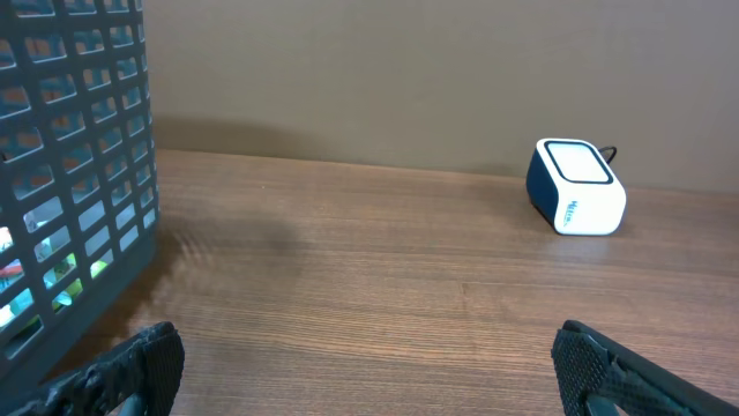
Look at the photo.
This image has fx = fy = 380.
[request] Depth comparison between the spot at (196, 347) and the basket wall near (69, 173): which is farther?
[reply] The spot at (196, 347).
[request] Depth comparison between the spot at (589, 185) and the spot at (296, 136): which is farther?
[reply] The spot at (296, 136).
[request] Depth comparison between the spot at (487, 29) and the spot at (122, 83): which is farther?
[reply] The spot at (487, 29).
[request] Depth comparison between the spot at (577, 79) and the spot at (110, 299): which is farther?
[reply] The spot at (577, 79).
